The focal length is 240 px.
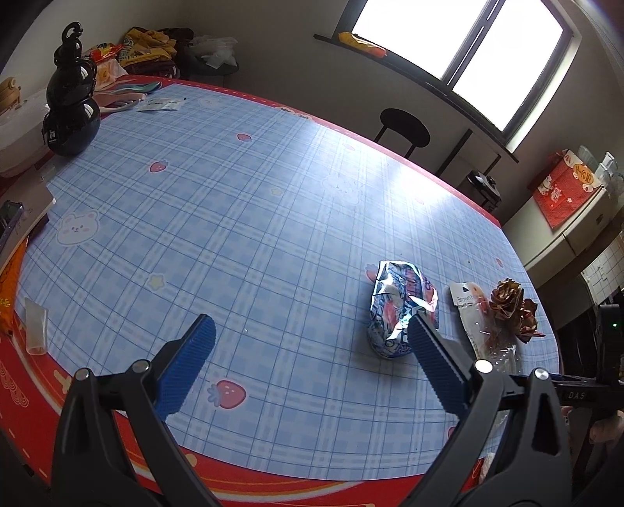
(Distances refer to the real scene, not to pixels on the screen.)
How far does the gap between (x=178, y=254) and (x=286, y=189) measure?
171mm

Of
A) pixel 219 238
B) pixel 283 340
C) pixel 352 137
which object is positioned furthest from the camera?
pixel 352 137

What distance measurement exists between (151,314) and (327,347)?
0.162 meters

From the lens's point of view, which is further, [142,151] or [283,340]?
[142,151]

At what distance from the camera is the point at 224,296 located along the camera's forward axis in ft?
0.676

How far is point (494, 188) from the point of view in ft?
3.575

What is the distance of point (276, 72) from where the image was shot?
98.2 centimetres

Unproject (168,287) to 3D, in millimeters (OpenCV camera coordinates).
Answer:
(-132, 34, 189)

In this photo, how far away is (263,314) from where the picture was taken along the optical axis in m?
0.210

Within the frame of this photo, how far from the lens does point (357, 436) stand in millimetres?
165

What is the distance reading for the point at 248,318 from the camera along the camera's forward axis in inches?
7.97

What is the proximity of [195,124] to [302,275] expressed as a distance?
334 mm

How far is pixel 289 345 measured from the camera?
0.659ft

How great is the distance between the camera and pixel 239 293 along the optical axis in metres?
0.213

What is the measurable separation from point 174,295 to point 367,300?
198 millimetres

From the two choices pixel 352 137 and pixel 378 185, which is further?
pixel 352 137

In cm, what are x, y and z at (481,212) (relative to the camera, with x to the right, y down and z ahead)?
(50.8, -11.3, 58.6)
